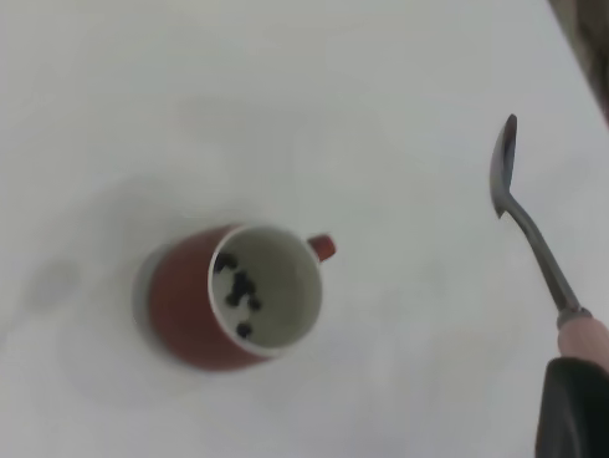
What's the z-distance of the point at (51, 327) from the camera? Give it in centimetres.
45.6 cm
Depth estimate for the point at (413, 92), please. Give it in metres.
0.669 m
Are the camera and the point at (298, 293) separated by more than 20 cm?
yes
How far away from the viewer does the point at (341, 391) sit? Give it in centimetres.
55.8 cm
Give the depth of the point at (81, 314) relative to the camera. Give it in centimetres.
46.7 cm
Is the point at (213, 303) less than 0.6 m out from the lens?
yes
